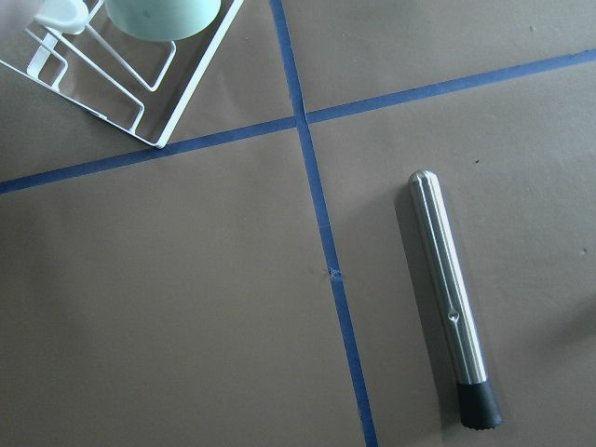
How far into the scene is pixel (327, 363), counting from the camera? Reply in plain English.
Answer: From where the picture was taken, pixel (327, 363) is about 36.3 centimetres away.
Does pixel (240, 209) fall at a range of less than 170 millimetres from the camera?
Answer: No.
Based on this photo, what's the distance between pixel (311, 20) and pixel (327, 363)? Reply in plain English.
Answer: The distance from pixel (311, 20) to pixel (327, 363) is 29.1 centimetres.
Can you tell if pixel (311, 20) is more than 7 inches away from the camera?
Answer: Yes.
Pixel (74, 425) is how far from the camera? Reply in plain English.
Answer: The estimated depth of pixel (74, 425) from the camera is 36.8 centimetres.
